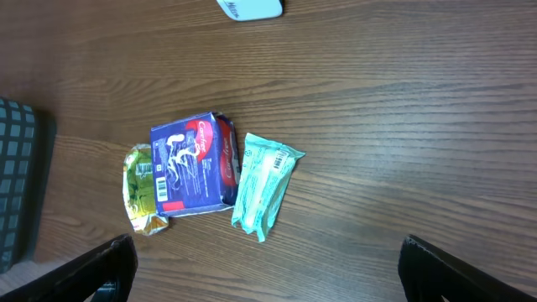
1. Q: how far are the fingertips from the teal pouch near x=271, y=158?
0.260 meters.
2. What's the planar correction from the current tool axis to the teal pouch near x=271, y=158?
0.005 meters right / 0.086 meters down.
